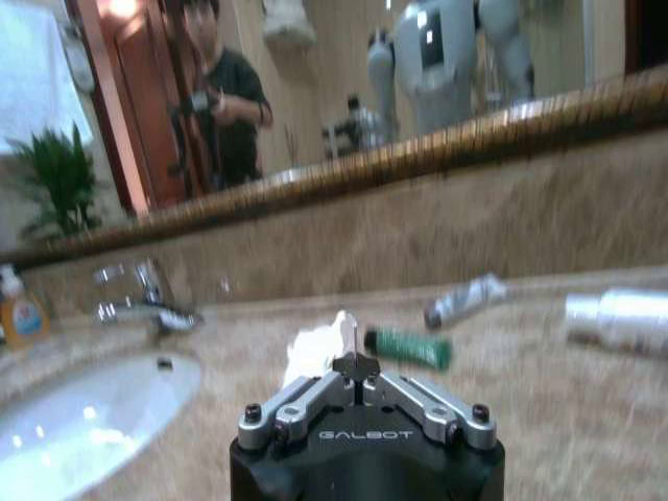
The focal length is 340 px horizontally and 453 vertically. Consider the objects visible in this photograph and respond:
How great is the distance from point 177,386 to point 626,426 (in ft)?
1.69

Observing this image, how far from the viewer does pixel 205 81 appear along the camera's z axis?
1638 millimetres

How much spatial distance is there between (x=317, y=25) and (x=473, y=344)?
2636 millimetres

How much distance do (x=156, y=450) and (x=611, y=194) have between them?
58.0 cm

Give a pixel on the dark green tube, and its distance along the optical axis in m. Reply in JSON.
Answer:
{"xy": [409, 347], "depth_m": 0.389}

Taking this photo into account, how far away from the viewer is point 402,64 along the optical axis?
3.954ft

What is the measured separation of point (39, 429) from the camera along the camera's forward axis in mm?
550

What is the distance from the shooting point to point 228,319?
2.174ft

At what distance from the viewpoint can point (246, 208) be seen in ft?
2.13

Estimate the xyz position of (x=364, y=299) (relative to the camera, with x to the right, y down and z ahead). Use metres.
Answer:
(0.046, 0.053, 0.575)

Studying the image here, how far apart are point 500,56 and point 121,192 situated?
174.6 centimetres

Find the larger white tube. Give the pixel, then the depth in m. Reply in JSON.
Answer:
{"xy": [617, 317], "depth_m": 0.316}

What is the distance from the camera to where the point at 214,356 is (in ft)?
1.77

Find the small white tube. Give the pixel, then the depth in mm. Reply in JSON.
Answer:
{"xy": [463, 300], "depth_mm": 443}

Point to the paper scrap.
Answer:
(312,349)

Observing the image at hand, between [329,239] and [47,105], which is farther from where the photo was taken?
[47,105]

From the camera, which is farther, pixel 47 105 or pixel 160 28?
pixel 160 28

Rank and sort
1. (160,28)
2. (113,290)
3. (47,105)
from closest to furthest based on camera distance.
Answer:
1. (113,290)
2. (47,105)
3. (160,28)

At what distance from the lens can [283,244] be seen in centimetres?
63.1

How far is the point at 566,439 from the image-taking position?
0.26 meters

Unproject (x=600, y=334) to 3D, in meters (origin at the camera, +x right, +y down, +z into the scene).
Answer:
(0.257, 0.056, 0.329)
